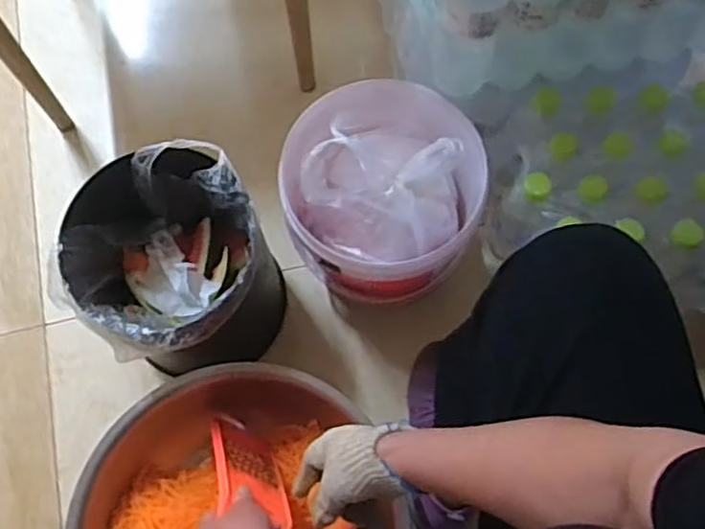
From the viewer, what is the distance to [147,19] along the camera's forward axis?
1.16 m

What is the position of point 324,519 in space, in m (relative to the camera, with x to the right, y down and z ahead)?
(-0.026, 0.238, 0.644)

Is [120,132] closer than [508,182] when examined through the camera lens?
No

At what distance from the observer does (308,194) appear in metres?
0.84

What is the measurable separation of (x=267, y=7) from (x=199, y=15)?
4.66 inches

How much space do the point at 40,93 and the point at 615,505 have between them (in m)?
0.94

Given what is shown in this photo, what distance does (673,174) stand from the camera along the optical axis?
77.2cm

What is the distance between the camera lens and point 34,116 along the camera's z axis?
107.9 cm

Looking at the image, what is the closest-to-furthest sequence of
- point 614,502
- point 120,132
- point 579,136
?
1. point 614,502
2. point 579,136
3. point 120,132

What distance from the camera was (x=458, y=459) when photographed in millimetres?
533

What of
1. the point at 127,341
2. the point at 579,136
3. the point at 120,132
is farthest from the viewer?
the point at 120,132

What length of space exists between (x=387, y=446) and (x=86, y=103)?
0.79 metres

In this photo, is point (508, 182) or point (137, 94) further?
point (137, 94)

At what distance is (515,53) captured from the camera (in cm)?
76.6

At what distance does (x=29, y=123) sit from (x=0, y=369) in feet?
1.27

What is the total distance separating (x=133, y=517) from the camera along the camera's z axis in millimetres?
825

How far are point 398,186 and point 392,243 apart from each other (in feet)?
0.23

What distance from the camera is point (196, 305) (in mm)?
843

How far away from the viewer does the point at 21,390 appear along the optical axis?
93.9cm

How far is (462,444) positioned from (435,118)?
43.4 cm

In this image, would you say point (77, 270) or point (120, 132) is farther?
point (120, 132)

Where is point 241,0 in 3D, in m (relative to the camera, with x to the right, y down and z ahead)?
(-0.184, -0.439, 1.151)

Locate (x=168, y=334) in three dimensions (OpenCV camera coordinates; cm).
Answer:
(-19.1, 7.3, 71.7)
